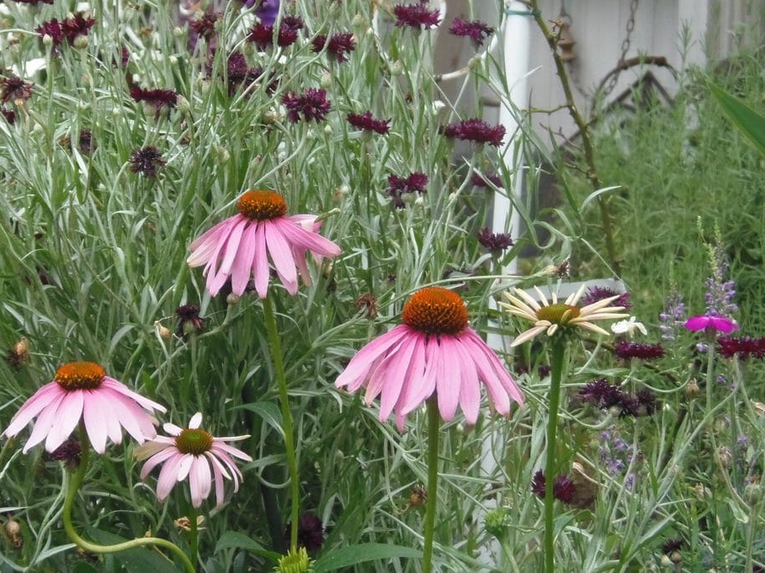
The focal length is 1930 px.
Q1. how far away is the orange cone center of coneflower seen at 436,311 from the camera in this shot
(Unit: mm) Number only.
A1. 1177

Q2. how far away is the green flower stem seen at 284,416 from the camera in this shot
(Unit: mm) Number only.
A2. 1278

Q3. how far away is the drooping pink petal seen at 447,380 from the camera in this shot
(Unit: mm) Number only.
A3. 1150

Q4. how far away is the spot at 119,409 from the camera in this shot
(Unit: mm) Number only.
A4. 1224

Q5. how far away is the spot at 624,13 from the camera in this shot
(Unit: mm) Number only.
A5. 3438

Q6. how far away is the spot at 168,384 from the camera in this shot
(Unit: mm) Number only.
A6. 1546

